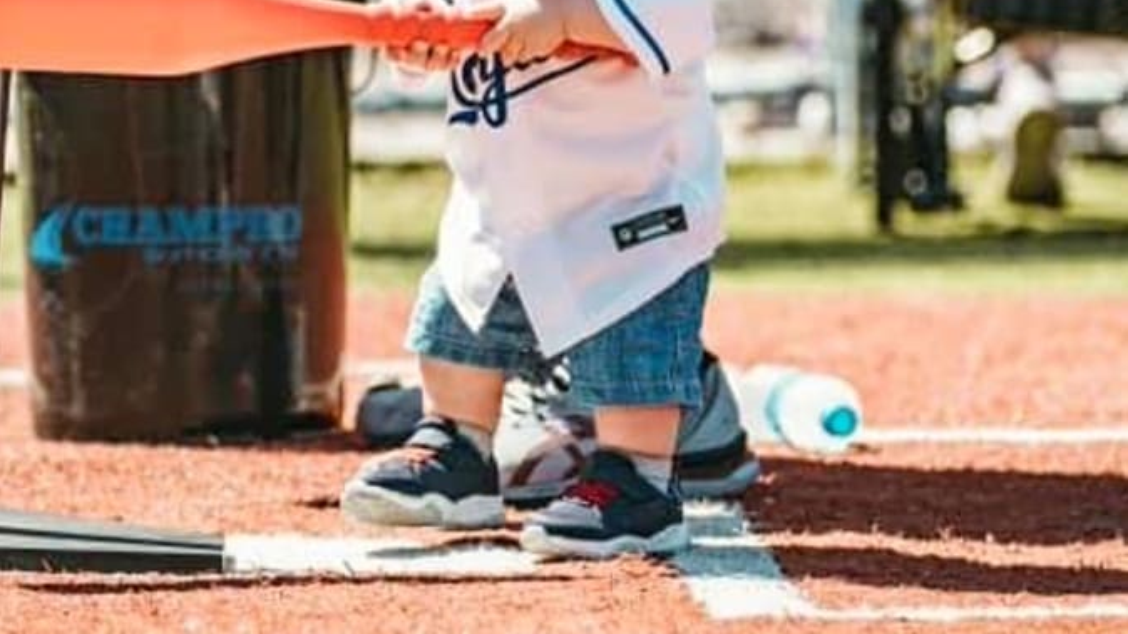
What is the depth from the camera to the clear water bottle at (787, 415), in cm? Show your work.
Opposite edges: (734, 397), (863, 423)
Physical size parallel to the image plane ≈ 17.9 cm
Apparent size = √((863 − 734)² + (423 − 397)²) = 132 px
Focal length ≈ 5220 px
Depth = focal length × physical size / apparent size = 5220 × 17.9 / 132 = 707.9 cm
